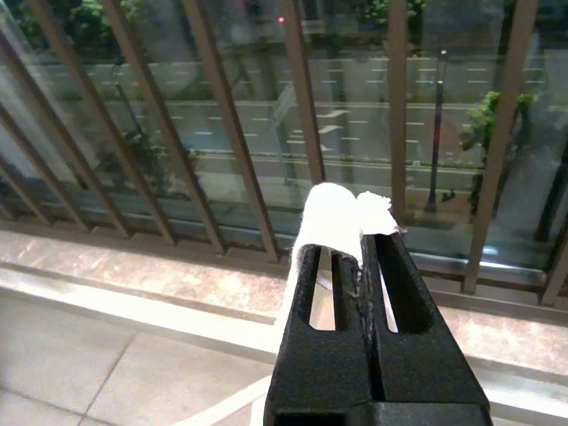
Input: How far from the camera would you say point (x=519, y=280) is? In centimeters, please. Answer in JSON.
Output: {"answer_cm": 70.7}
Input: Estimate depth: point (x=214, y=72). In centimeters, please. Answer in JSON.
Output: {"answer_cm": 58.2}
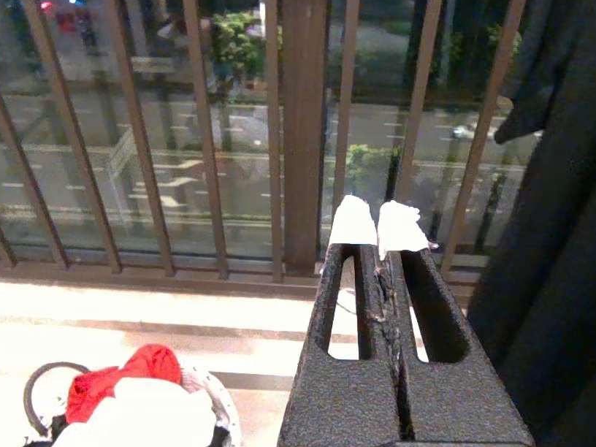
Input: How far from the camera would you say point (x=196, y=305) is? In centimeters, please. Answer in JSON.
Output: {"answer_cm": 114.6}
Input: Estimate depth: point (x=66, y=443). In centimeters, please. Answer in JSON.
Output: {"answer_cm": 78.9}
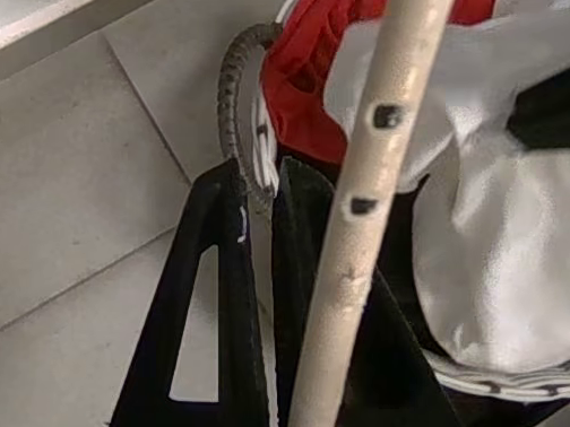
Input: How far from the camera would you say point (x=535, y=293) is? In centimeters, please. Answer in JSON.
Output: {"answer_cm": 44.2}
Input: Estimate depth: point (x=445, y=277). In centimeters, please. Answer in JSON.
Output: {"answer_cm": 46.3}
